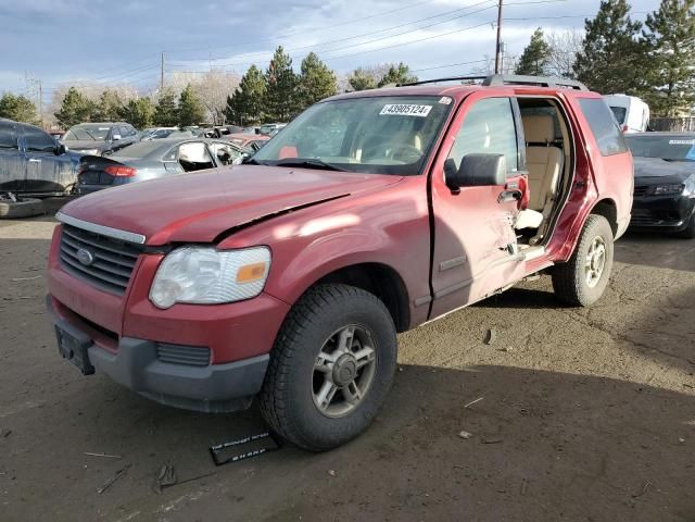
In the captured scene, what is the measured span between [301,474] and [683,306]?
398 centimetres

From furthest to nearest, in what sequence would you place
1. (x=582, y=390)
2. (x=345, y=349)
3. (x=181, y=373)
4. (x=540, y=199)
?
(x=540, y=199) > (x=582, y=390) > (x=345, y=349) > (x=181, y=373)

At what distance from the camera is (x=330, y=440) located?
2820 millimetres

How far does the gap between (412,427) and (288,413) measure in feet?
2.80

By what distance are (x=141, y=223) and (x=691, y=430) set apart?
3049mm

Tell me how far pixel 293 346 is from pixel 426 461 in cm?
92

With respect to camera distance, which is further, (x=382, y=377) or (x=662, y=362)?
(x=662, y=362)

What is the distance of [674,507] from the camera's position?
2.45m

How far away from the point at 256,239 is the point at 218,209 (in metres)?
0.29

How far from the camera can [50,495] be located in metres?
2.59

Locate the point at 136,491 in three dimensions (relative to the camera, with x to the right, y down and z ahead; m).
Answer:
(-0.99, 1.07, 2.62)

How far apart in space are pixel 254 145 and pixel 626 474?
13.4 metres

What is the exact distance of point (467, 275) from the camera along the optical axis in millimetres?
3469

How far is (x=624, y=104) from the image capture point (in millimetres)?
18500

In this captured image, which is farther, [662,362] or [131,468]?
[662,362]

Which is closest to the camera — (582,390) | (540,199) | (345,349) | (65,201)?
(345,349)

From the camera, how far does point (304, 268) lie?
2.54m

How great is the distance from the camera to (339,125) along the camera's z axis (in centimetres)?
386

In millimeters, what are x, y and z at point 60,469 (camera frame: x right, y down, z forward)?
(-1422, 1029, 2779)

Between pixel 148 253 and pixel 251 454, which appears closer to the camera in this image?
pixel 148 253

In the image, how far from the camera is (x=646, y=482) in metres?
2.62

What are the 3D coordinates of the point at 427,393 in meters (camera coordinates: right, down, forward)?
(0.50, 0.83, 3.52)

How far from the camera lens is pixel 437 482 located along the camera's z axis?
8.66 feet
